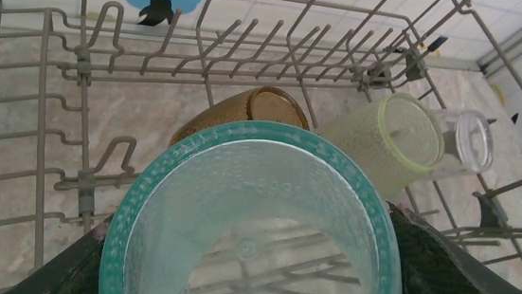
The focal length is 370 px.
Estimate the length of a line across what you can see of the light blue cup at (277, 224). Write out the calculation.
Real span: about 6.2 cm
Endpoints: (111, 224), (390, 224)
Apparent span = 390 - 111 = 279 px
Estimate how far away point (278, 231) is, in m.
0.109
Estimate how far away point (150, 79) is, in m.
0.373
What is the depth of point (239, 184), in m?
0.103
